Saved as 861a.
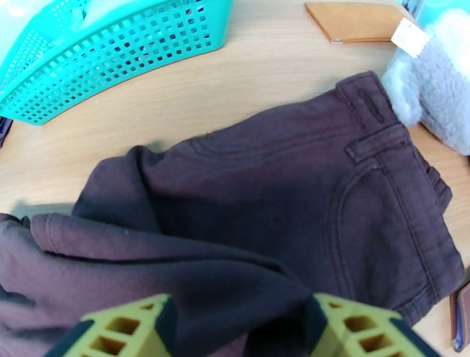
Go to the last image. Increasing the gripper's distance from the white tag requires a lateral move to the left.
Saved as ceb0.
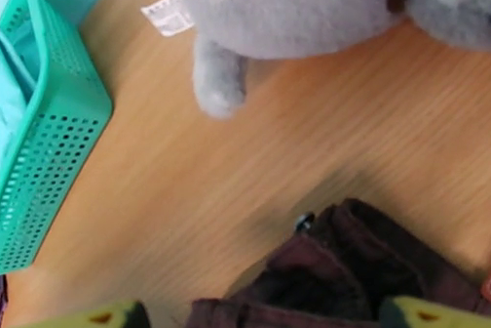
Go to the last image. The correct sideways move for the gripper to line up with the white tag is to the left.
